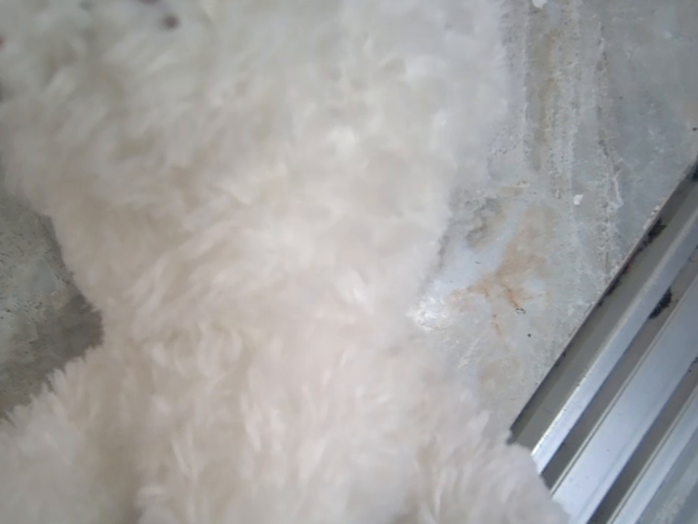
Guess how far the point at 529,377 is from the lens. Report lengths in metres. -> 0.199 metres from the camera.
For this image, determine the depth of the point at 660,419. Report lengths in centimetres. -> Depth: 21.5 centimetres.
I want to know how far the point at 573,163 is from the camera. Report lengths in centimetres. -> The depth is 22.1 centimetres.
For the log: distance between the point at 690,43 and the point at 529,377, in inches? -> Approximately 6.8 inches.
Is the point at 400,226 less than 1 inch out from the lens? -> no
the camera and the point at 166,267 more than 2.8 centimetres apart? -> yes
